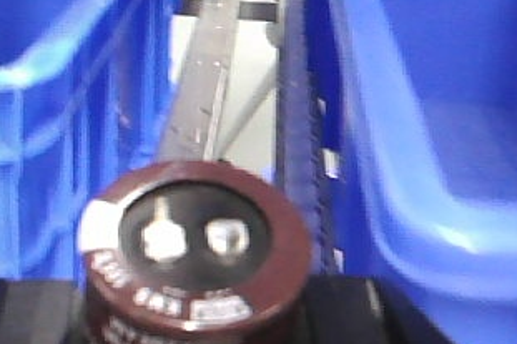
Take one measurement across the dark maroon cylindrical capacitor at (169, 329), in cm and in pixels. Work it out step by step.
Real span ≈ 2.4 cm
Endpoints: (87, 329), (291, 329)
Span in pixels = 291 - 87 = 204 px
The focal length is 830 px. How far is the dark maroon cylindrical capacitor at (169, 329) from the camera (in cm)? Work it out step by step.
Depth = focal length × real span / span in pixels = 830 × 2.4 / 204 = 9.8 cm
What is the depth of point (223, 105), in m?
0.649
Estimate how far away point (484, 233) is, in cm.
20.0
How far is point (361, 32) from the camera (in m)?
0.321
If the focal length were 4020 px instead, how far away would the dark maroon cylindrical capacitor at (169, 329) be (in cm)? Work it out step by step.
Depth = focal length × real span / span in pixels = 4020 × 2.4 / 204 = 47.3 cm
